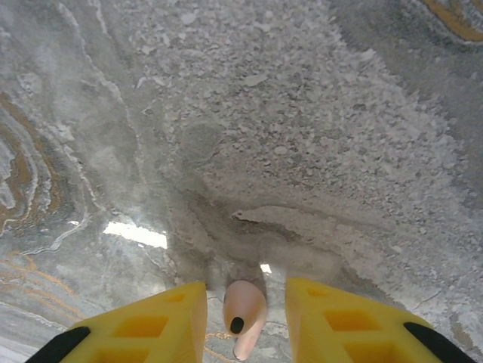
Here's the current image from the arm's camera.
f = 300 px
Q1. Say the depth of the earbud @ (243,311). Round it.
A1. 3 inches

